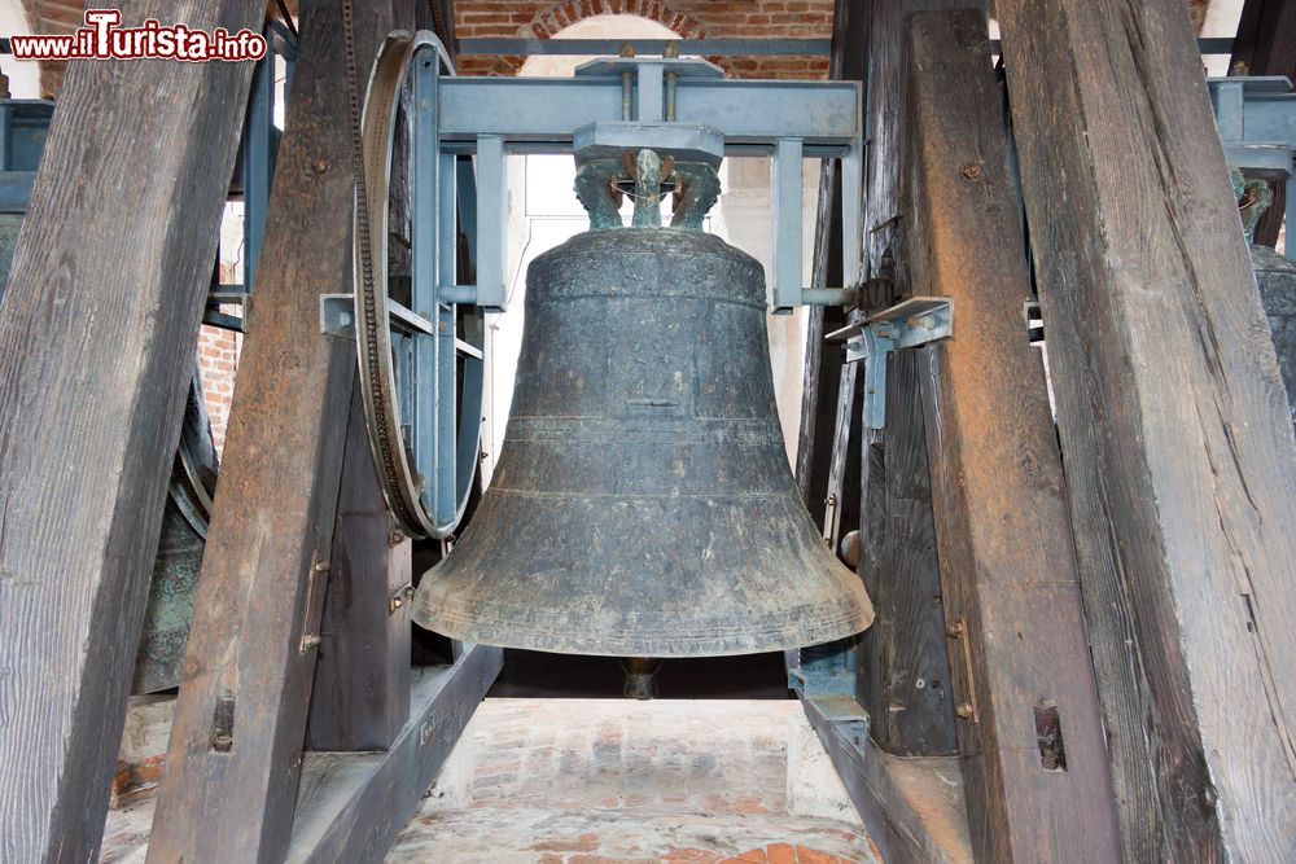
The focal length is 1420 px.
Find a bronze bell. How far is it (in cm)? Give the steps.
Location: (643, 469)
Edges: (639, 656), (655, 197)
Size in the image = √((655 − 639)² + (656 − 197)²) = 459 px
Actual size ≈ 112.7 cm
Depth = focal length × actual size ÷ size in the image = 1420 × 112.7 ÷ 459 = 348.7 cm
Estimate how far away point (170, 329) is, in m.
3.10
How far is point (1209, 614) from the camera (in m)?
2.83
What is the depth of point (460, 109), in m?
4.00
